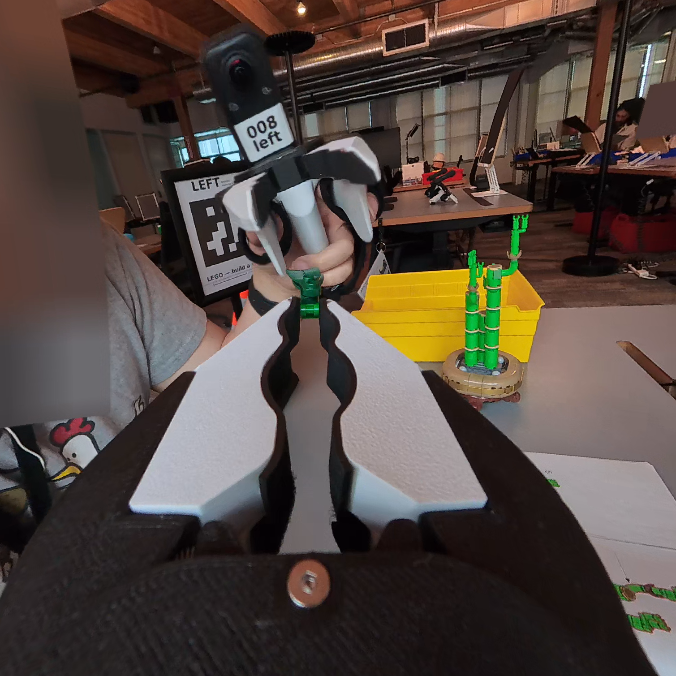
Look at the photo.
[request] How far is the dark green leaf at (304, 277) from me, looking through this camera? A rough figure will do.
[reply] 15 cm.
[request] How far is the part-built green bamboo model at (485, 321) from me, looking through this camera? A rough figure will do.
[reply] 47 cm.
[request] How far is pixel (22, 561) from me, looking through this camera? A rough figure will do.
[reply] 5 cm.
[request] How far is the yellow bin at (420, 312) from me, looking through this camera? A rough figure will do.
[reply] 57 cm.
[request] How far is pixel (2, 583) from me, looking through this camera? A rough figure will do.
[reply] 25 cm.
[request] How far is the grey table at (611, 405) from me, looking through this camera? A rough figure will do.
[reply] 48 cm.
